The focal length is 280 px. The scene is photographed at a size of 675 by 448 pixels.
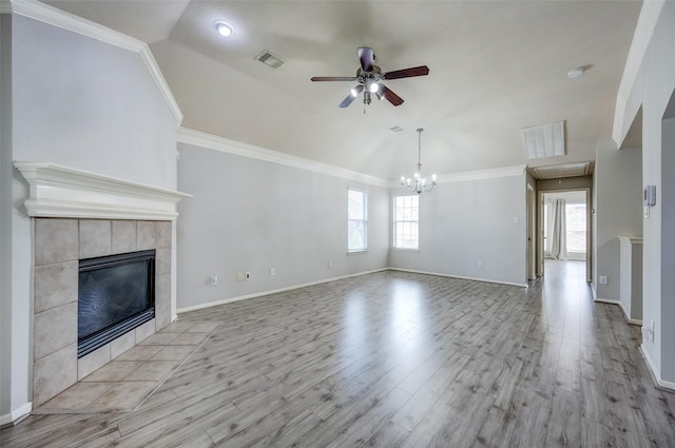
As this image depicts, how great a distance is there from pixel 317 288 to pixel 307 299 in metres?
0.84

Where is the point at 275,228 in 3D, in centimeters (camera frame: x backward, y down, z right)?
(-503, 8, -113)

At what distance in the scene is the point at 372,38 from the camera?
2.67 metres

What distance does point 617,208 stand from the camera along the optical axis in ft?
14.4

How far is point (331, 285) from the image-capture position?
223 inches

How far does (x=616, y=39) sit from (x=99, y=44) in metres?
4.67

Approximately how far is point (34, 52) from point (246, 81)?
1.87 metres

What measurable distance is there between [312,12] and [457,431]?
328cm

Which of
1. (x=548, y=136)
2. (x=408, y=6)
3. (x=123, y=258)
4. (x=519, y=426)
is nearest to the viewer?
(x=519, y=426)

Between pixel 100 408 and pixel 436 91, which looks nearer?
pixel 100 408

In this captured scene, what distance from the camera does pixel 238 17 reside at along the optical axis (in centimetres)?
243

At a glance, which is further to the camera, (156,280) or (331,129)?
(331,129)

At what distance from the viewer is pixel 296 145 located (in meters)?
4.98

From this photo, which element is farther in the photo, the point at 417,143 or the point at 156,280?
the point at 417,143

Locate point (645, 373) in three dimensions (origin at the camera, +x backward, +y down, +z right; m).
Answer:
(-2.30, 1.25, 2.57)

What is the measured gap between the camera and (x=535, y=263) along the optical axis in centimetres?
680

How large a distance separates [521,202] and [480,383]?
15.5ft

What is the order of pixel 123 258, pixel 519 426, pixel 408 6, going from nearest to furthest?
pixel 519 426
pixel 408 6
pixel 123 258

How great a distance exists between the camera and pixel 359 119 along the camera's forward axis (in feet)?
15.1

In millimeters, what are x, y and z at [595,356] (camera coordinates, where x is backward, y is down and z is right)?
(-2615, 1261, 2448)

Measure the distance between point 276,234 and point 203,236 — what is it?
1.31m

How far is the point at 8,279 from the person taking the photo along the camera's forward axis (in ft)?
5.73

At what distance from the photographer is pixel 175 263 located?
143 inches
